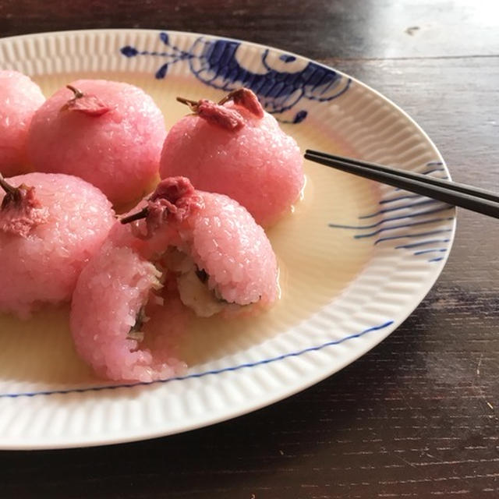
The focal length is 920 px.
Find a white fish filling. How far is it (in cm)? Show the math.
Pixel: (198, 295)
Endpoints: (180, 274), (214, 313)
Apparent span = √((214 - 180)² + (313 - 274)²) = 52 px
Real span ≈ 1.7 cm
Depth = focal length · real span / apparent span = 920 · 1.7 / 52 = 30.1 cm
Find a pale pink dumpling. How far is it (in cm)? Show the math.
Pixel: (168, 281)
Endpoints: (79, 354), (248, 214)
Apparent span = √((248 - 79)² + (354 - 214)²) = 219 px
Real span ≈ 7.0 cm
Depth = focal length · real span / apparent span = 920 · 7.0 / 219 = 29.4 cm
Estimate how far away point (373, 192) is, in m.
0.35
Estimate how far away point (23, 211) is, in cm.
30.5
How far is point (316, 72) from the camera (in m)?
0.40
